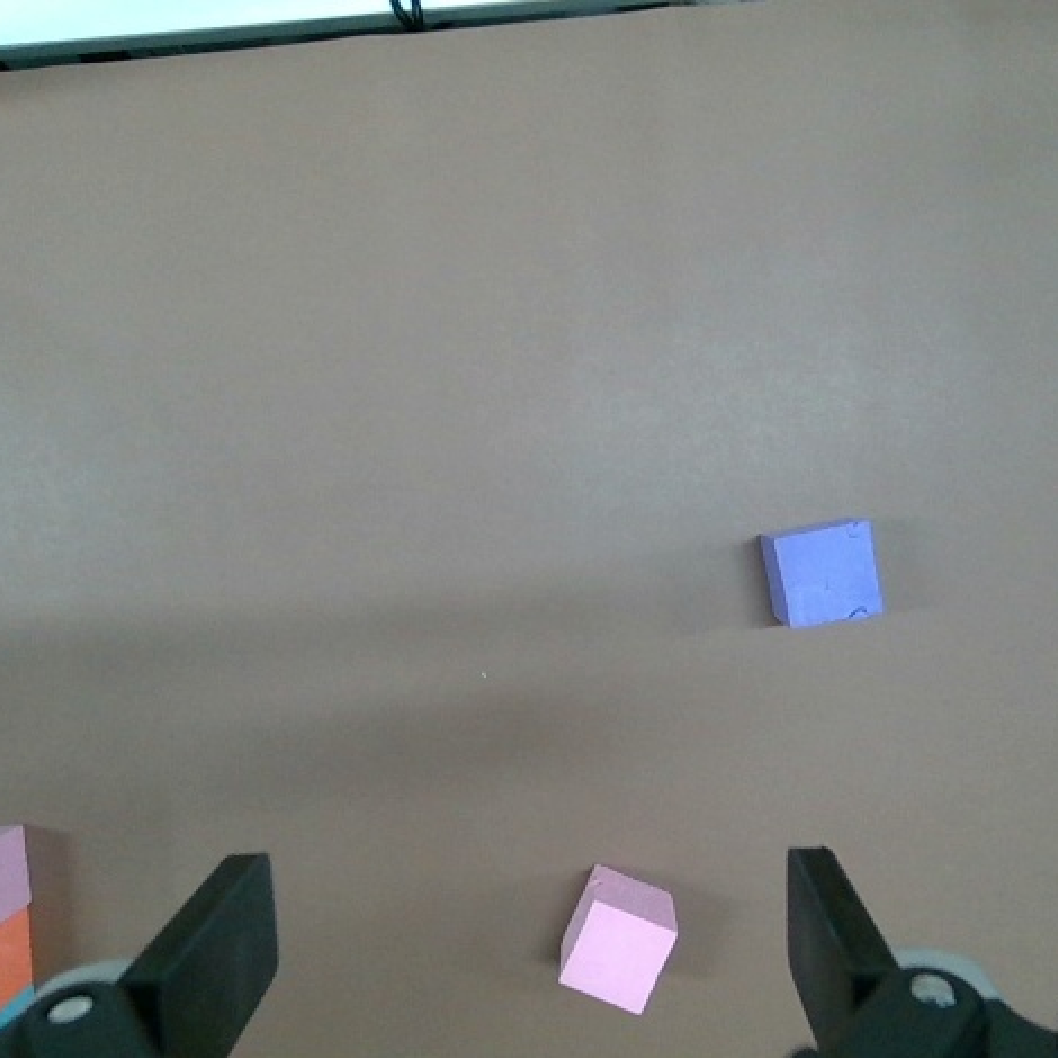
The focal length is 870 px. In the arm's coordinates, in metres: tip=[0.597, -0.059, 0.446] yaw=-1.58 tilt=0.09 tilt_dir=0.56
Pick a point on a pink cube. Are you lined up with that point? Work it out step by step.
Pink cube: pixel (617, 939)
Where the gripper would land: (599, 600)
Error right in the image ~ 0.011 m
Error up in the image ~ -0.214 m
Image right, in the arm's axes = (cos(yaw), sin(yaw)) = (cos(-1.58), sin(-1.58)) = (-0.009, -1.000)
Image up, in the arm's axes = (-sin(yaw), cos(yaw)) = (1.000, -0.009)
Move = error right * image right + error up * image up = 0.011 * (-0.009, -1.000) + (-0.214) * (1.000, -0.009) = (-0.214, -0.009) m
Target = tip + move = (0.597, -0.059) + (-0.214, -0.009) = (0.383, -0.068) m
Distance to move = sqrt((-0.214)**2 + (-0.009)**2) = 0.214 m
Lined up (within 0.02 m)? 0.214 >= 0.02, so no
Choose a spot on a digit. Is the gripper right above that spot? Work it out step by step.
Digit: pixel (160, 975)
Where the gripper would land: (599, 600)
Error right in the image ~ -0.043 m
Error up in the image ~ 0.007 m (as if seen from straight overhead; perspective puts the point's pixel below the landing spot)
Image right, in the arm's axes = (cos(yaw), sin(yaw)) = (cos(-1.58), sin(-1.58)) = (-0.009, -1.000)
Image up, in the arm's axes = (-sin(yaw), cos(yaw)) = (1.000, -0.009)
Move = error right * image right + error up * image up = -0.043 * (-0.009, -1.000) + 0.007 * (1.000, -0.009) = (0.007, 0.043) m
Target = tip + move = (0.597, -0.059) + (0.007, 0.043) = (0.604, -0.016) m
Distance to move = sqrt(0.007**2 + 0.043**2) = 0.044 m
Lined up (within 0.02 m)? 0.044 >= 0.02, so no
